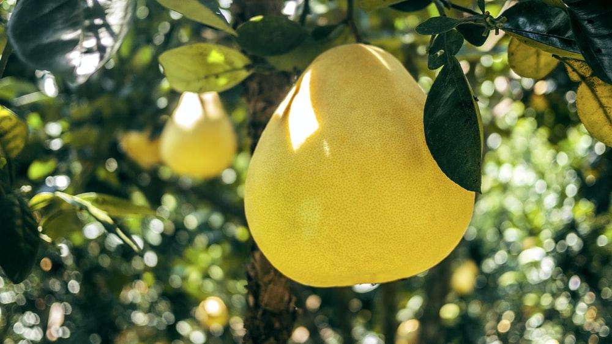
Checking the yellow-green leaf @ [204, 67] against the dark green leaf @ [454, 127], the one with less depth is the dark green leaf.
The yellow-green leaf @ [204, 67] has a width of 4.2 cm.
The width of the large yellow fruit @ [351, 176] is 16.9 cm.
